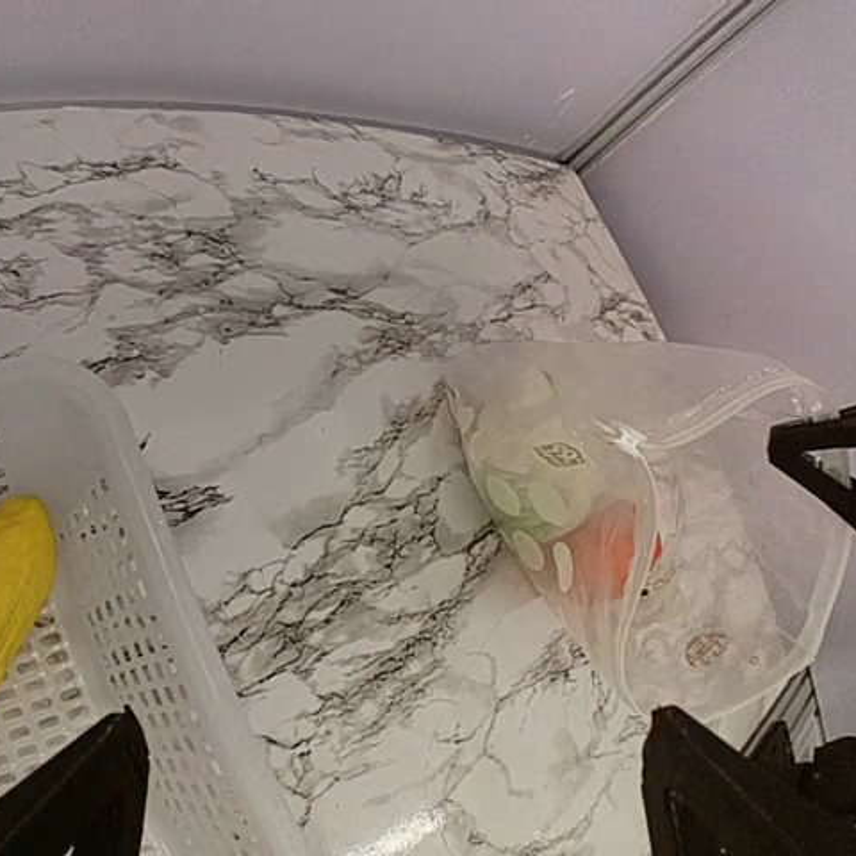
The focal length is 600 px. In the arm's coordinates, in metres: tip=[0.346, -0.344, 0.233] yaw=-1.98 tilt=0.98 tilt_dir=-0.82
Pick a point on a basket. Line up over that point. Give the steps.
Basket: at (145, 589)
Where the gripper would land: (216, 723)
Error right in the image ≈ -0.026 m
Error up in the image ≈ 0.048 m
Image right, in the arm's axes = (cos(yaw), sin(yaw)) = (cos(-1.98), sin(-1.98)) = (-0.398, -0.917)
Image up, in the arm's axes = (-sin(yaw), cos(yaw)) = (0.917, -0.398)
Move = error right × image right + error up × image up = -0.026 × (-0.398, -0.917) + 0.048 × (0.917, -0.398) = (0.054, 0.005) m
New position = tip + move = (0.346, -0.344) + (0.054, 0.005) = (0.400, -0.339) m
Length of the move = √(0.054² + 0.005²) = 0.054 m
Lined up before the move (within 0.02 m)? 0.054 ≥ 0.02, so no
